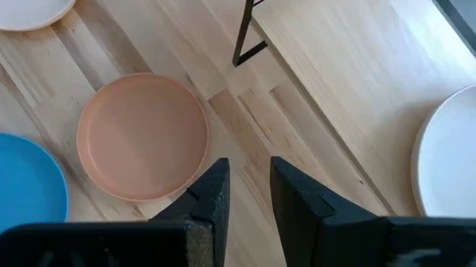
The remaining forward travel before the fingers are even with the pale plate @ (x=445, y=146) is 16.1 cm.
Before approaching the blue plate @ (x=17, y=187), the arm must first move 30.3 cm left and 15.3 cm down.
The left/right gap between the gripper fingers and the pale plate @ (x=445, y=146) measures 23.1 cm right.
The gripper's remaining advance to be level with the blue plate @ (x=17, y=187) is 20.6 cm.
